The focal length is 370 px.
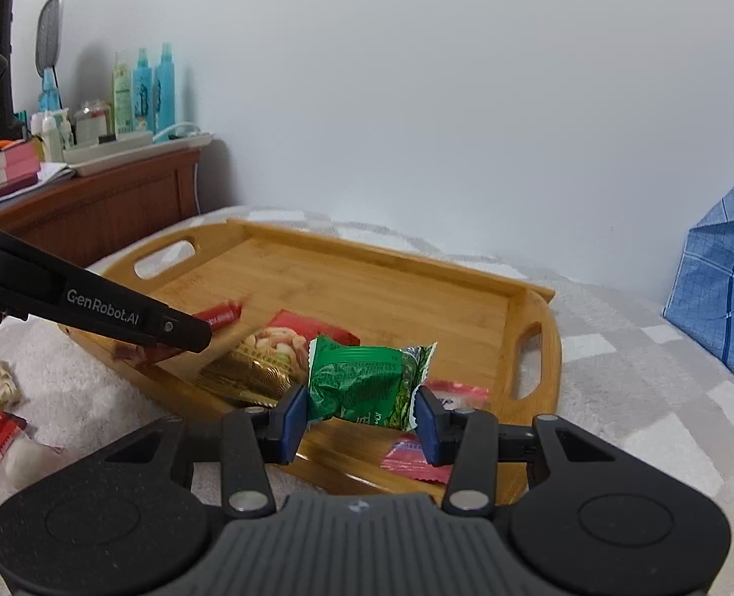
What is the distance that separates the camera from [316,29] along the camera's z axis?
1.599ft

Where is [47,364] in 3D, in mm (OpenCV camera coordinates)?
(-260, 54, 223)

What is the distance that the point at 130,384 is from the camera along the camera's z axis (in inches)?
8.46

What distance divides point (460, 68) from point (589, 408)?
457 millimetres

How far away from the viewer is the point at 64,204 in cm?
37.2

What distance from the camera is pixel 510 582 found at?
37 millimetres

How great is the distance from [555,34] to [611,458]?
0.536m

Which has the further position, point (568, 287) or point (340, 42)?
point (340, 42)

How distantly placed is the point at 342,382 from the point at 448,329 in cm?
16.3

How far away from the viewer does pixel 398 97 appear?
0.502 m

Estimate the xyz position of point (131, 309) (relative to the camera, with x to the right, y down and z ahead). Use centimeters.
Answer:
(-8.3, 0.4, 11.5)

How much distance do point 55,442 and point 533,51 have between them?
641 millimetres

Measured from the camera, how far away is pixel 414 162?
1.768ft

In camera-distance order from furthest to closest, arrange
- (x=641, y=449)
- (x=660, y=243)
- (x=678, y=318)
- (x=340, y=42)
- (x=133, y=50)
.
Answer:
(x=133, y=50) > (x=340, y=42) > (x=660, y=243) > (x=678, y=318) > (x=641, y=449)

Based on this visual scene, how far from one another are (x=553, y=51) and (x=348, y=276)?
0.415 m

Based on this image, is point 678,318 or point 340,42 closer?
point 678,318

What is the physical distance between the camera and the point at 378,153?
1.813 ft

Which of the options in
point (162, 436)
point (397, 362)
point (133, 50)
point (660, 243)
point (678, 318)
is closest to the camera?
point (162, 436)

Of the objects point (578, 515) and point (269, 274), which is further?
point (269, 274)

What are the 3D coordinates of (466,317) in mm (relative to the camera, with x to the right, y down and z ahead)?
(82, 16, 307)

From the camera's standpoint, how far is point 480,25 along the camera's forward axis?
0.405 metres

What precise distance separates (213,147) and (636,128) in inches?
28.68

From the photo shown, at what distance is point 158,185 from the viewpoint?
53.0cm
